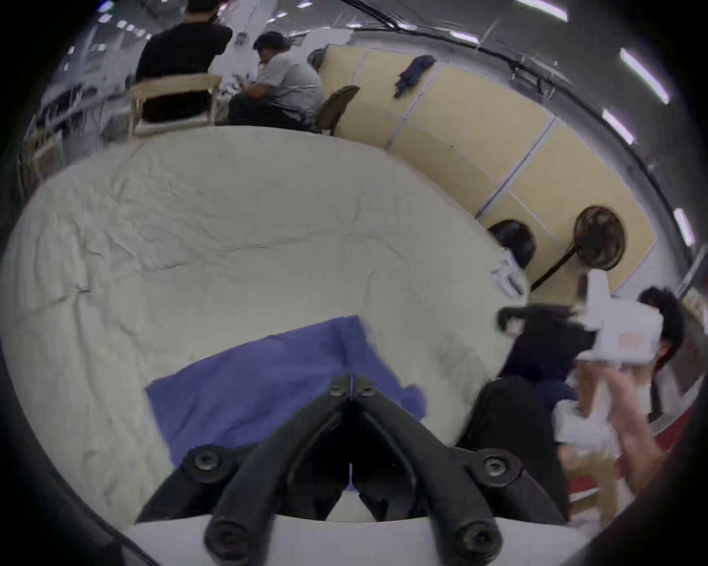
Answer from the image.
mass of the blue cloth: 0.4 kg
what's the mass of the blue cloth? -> 0.4 kg
How far off is the shirt located at 267,378 from whoever took this picture? Report lengths in centimetres. Return JSON. -> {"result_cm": 21.0}
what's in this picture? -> a robot gripper is over a blue cloth on a pale, wrinkled covered surface, with people sitting around the room in the background.
What distance separates the shirt located at 267,378 from the point at 370,101? Report lengths in centimetres. Return JSON. -> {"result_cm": 233.1}
Estimate the extra distance from the camera to the point at 370,101 compared with the point at 210,401. Report lengths in centimetres. Return JSON. -> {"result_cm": 137.5}
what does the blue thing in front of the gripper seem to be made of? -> it looks like soft fabric.
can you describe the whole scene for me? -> a black gripper reaches in from the bottom edge over a folded-looking blue cloth on a large pale surface. two people sit on chairs at the far side, and another person is at the right holding some white and black equipment. behind them are yellowish wall panels, a black fan and bright ceiling lights.
